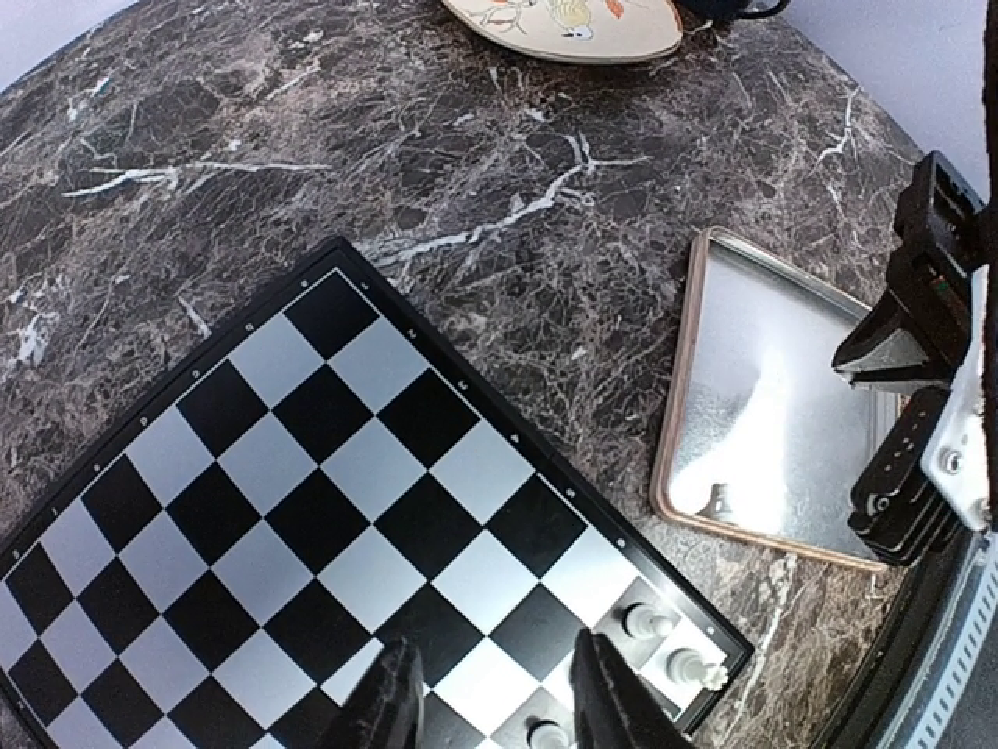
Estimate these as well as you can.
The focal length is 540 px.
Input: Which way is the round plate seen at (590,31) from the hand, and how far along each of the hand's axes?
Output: It needs 7.2 centimetres right, 18.3 centimetres up and 34.4 centimetres forward.
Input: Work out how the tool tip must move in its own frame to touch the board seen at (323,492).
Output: In the gripper frame, the offset from the fingertips to the board seen at (323,492) is 6.8 centimetres left, 3.9 centimetres down and 10.6 centimetres forward.
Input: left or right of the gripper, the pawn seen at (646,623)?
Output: It's right for the pawn seen at (646,623).
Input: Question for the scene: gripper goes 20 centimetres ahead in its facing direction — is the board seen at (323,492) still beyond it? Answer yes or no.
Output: no
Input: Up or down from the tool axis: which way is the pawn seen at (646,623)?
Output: For pointing at the pawn seen at (646,623), the required vertical shift in gripper coordinates is down.
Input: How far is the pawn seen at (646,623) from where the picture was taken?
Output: About 20.1 centimetres.
